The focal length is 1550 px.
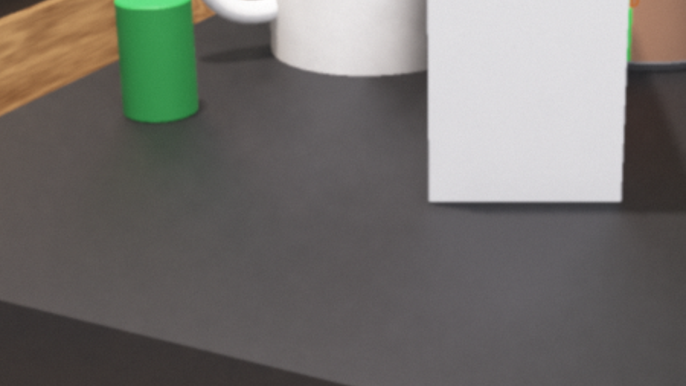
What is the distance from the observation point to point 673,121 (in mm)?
586

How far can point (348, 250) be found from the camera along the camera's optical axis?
1.589 feet

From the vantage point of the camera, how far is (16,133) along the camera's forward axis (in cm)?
59.3

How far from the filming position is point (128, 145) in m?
0.577

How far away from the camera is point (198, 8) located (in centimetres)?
99.3

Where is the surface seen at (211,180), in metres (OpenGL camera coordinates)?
(-0.046, 0.004, -0.542)

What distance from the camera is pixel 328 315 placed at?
444mm

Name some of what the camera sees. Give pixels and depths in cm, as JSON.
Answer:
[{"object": "cylinder", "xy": [156, 54], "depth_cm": 58.8}, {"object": "box", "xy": [525, 54], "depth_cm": 49.6}]

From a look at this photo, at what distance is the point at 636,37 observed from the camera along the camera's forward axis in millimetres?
634

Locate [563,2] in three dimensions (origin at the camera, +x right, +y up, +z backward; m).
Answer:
(0.069, 0.060, -0.489)

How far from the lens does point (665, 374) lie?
40.8 centimetres
